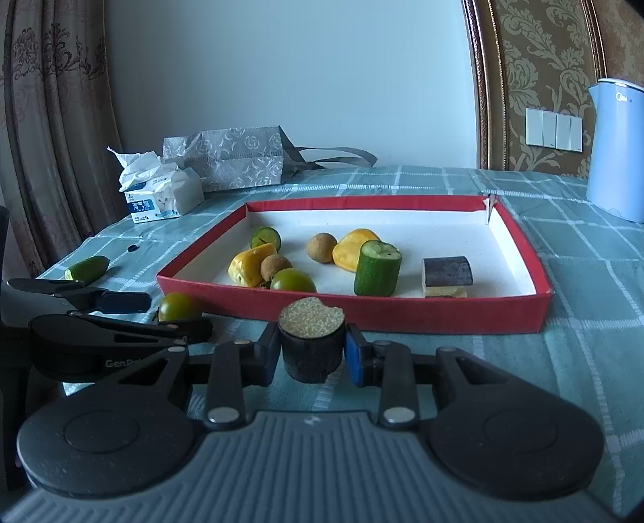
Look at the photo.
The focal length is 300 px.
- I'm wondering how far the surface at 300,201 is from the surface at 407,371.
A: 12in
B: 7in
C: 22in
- A
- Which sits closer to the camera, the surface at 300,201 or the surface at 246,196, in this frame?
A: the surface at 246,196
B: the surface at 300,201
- B
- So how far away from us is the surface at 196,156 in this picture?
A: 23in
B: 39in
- A
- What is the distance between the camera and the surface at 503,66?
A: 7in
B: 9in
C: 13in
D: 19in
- D
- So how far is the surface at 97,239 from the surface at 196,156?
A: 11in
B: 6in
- A
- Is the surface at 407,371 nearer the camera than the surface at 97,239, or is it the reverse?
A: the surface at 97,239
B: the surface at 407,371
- B
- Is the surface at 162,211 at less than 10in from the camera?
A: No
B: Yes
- A
